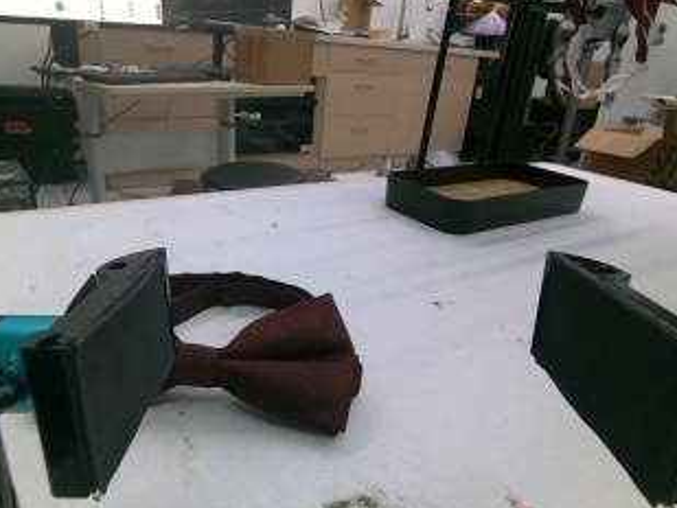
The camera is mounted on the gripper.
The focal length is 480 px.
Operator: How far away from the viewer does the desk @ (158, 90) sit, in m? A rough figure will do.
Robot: It's 1.30 m away.
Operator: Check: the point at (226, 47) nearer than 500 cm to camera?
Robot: yes
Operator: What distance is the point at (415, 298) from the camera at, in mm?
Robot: Maybe 289 mm.
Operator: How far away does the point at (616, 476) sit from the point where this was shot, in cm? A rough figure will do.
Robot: 18 cm or so.
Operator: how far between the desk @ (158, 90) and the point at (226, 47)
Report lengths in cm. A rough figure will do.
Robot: Approximately 79 cm.
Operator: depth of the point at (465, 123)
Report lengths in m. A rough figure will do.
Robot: Maybe 3.55 m.
